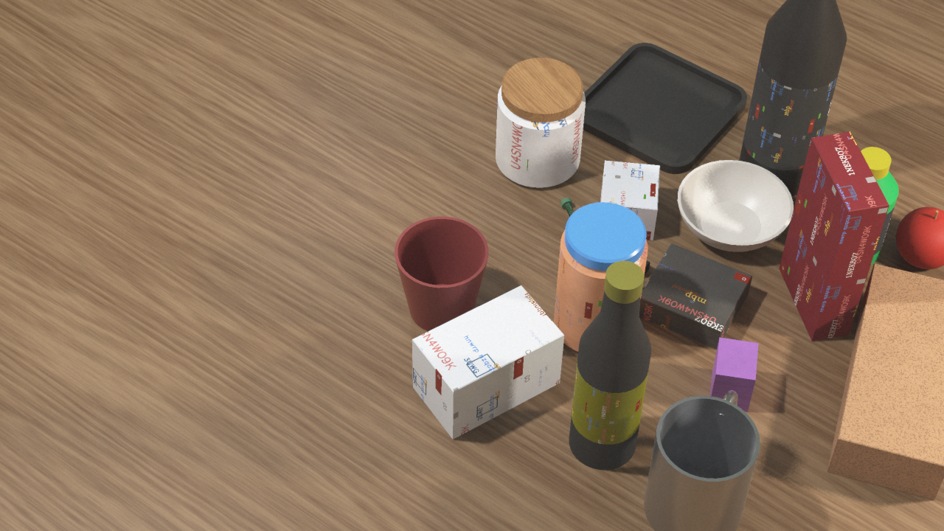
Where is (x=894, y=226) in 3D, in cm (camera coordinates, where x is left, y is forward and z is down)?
(-42.2, 163.4, -3.9)

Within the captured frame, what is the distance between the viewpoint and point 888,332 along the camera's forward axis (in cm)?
148.0

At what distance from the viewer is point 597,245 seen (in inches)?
56.32

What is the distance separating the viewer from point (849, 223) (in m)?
1.41

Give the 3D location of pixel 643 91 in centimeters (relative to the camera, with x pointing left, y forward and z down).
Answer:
(-18.3, 175.0, -18.6)

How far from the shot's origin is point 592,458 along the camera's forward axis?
4.697 ft

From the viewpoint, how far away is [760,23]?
1.83 m

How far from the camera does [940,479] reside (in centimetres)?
140.2

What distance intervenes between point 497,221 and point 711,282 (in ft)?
0.74

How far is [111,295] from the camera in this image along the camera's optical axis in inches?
61.46

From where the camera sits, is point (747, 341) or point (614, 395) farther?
point (747, 341)

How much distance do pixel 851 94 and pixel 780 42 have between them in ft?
0.87

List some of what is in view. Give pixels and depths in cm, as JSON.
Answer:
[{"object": "box", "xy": [487, 361], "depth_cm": 142.6}, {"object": "jar", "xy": [589, 262], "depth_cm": 142.5}]

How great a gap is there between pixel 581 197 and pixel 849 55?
0.37 m

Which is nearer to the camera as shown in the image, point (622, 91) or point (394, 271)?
point (394, 271)

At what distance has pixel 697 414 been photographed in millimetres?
1380

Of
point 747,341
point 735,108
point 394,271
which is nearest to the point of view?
point 747,341

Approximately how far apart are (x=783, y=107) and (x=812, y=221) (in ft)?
0.45
